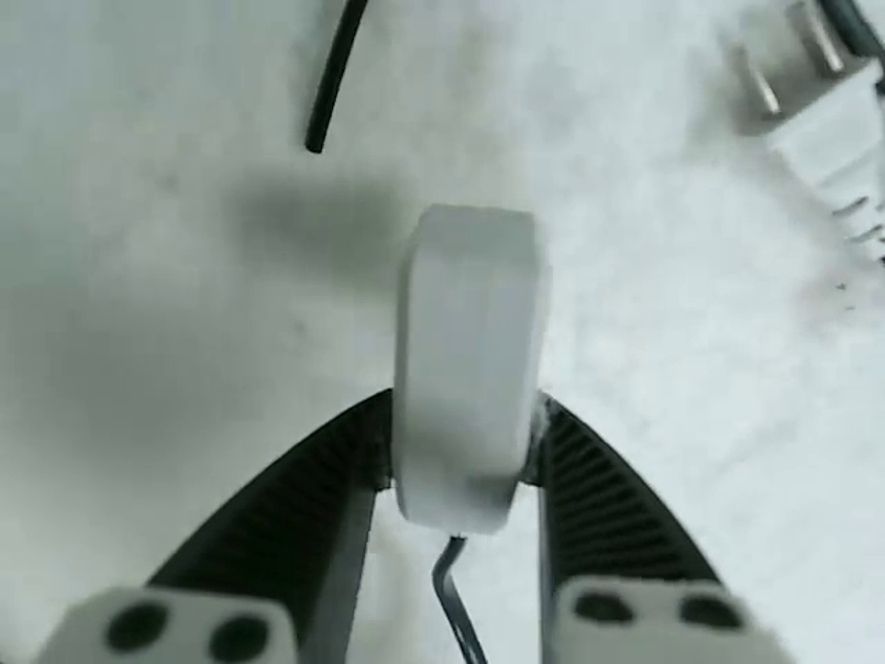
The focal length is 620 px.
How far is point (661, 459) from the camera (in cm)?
15.5
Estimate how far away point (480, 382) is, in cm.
10.2
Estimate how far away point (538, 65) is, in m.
0.123
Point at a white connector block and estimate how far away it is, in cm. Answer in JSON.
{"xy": [470, 347], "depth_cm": 10.0}
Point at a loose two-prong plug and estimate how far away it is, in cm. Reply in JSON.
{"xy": [816, 125], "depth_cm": 11.5}
